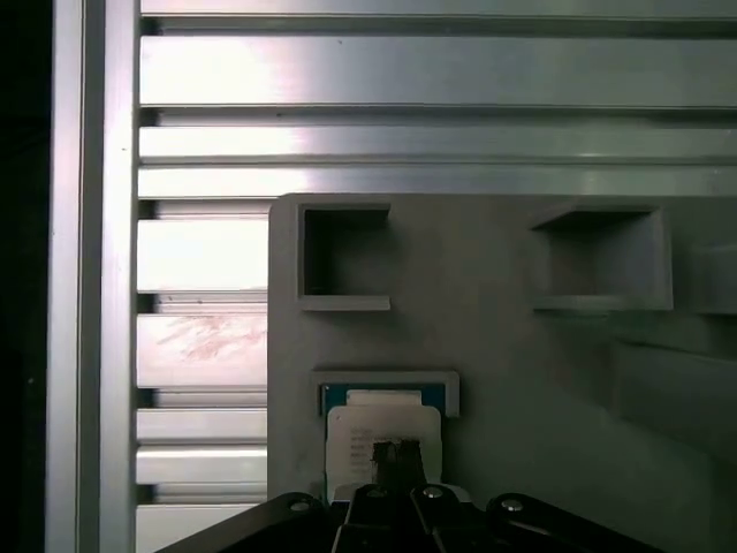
Question: Between the point at (677, 520) and the point at (238, 379), how far is it?
[A] 37.4 cm
[B] 19.1 cm
Answer: [B] 19.1 cm

Question: How far back from the lens is the point at (238, 379)?
[A] 19.1 cm
[B] 5.3 cm
[C] 36.2 cm
[D] 10.1 cm
Answer: [A] 19.1 cm

Question: How far away does the point at (468, 214) sit from the point where this was shot?
[A] 30.1 cm
[B] 18.8 cm
Answer: [B] 18.8 cm

Question: Please report the distance between the lens and the point at (646, 406).
[A] 16.7 cm
[B] 9.8 cm
[C] 49.2 cm
[D] 28.7 cm
Answer: [A] 16.7 cm

Question: What depth would a depth sensor at the camera report for the point at (197, 292)?
[A] 34.8 cm
[B] 19.3 cm
Answer: [B] 19.3 cm

